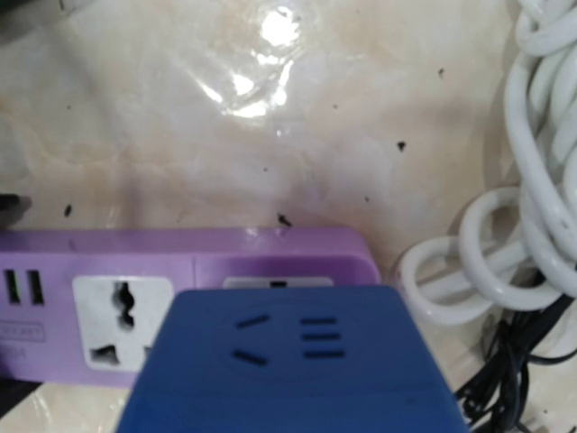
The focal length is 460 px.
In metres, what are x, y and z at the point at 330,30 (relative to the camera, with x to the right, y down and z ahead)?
(0.016, -0.064, 0.152)

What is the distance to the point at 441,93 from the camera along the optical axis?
0.505 ft

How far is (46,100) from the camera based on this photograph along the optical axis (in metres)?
0.16

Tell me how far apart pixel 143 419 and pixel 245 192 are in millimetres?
105

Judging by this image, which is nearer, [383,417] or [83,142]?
[383,417]

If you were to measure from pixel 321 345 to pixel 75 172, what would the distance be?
123 mm

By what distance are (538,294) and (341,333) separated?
0.08 m

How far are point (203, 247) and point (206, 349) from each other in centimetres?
6.0

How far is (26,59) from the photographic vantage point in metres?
0.16

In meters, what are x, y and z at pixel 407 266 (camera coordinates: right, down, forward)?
(0.042, 0.017, 0.152)

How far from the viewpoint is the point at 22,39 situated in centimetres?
15.5

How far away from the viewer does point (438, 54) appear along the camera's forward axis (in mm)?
152

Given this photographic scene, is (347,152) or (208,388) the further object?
(347,152)

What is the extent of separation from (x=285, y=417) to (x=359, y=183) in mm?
107

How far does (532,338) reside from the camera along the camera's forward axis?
152 millimetres

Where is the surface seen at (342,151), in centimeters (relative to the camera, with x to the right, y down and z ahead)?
(2.0, -2.3, 15.9)

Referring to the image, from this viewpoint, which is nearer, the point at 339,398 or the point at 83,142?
the point at 339,398

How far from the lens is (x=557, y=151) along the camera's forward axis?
131 mm

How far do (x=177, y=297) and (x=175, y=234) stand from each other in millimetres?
52

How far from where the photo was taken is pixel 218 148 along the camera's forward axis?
0.527 feet

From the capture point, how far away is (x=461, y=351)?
6.79 inches
